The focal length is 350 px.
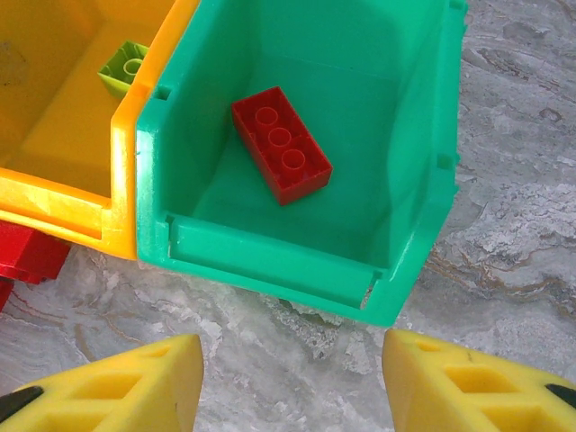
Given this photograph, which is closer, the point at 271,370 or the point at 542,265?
the point at 271,370

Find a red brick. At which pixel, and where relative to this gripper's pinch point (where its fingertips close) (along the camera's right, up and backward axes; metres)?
(281, 144), offset (-0.006, 0.077, -0.109)

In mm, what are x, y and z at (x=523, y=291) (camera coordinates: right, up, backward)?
(129, -41, -192)

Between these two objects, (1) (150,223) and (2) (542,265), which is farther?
(2) (542,265)

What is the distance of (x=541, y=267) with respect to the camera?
197mm

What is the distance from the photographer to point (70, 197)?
15.7cm

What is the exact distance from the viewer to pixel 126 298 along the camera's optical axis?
0.19m

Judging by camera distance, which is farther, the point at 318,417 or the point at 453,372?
the point at 318,417

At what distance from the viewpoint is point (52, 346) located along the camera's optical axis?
0.18 m

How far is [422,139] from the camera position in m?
0.15

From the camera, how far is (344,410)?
0.17 m

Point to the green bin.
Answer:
(432, 180)

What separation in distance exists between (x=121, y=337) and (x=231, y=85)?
0.487 ft

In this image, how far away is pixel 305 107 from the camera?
23.1 centimetres

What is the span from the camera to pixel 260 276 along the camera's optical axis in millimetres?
157

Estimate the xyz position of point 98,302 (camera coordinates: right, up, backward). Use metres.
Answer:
(-0.101, -0.046, -0.185)

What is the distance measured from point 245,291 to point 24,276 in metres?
0.11

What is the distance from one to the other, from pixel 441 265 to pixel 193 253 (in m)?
0.14

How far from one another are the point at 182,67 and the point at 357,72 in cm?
14.1
